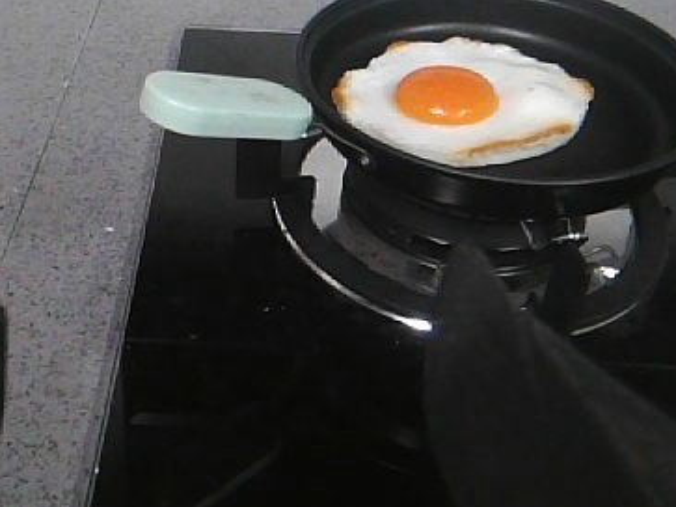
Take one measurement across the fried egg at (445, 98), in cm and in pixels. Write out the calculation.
Physical size ~ 9.9 cm
Endpoints: (343, 77), (578, 126)
Size in the image = sqrt((578 - 343)**2 + (126 - 77)**2) = 240 px
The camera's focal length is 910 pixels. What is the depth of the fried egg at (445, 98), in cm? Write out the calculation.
Distance from the camera = focal length * physical size / size in the image = 910 * 9.9 / 240 = 37.5 cm
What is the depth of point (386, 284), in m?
0.38
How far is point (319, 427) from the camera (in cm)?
33.1
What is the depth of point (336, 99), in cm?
39.0
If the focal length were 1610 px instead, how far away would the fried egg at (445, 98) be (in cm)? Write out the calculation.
Distance from the camera = focal length * physical size / size in the image = 1610 * 9.9 / 240 = 66.4 cm
